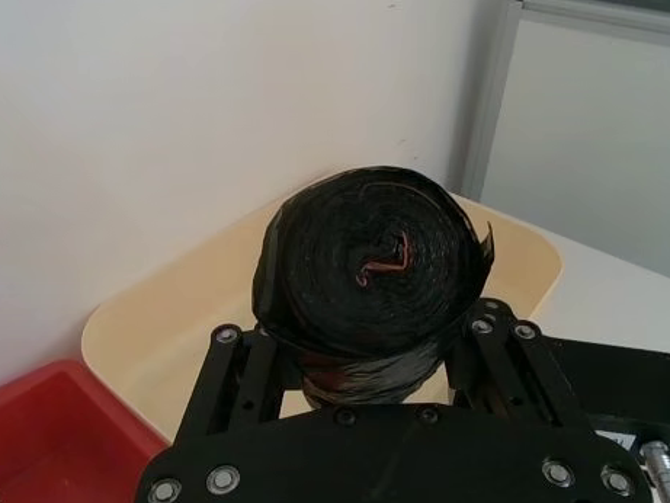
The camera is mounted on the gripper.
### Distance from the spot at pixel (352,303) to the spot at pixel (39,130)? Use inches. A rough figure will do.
About 11 in.

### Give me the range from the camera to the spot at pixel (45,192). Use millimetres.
Approximately 350 mm.

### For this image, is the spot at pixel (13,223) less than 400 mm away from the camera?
yes

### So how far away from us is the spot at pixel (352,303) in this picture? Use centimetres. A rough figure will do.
The spot at pixel (352,303) sits about 14 cm away.

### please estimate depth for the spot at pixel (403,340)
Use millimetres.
About 139 mm.

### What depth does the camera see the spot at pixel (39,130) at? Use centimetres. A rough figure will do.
Approximately 33 cm.

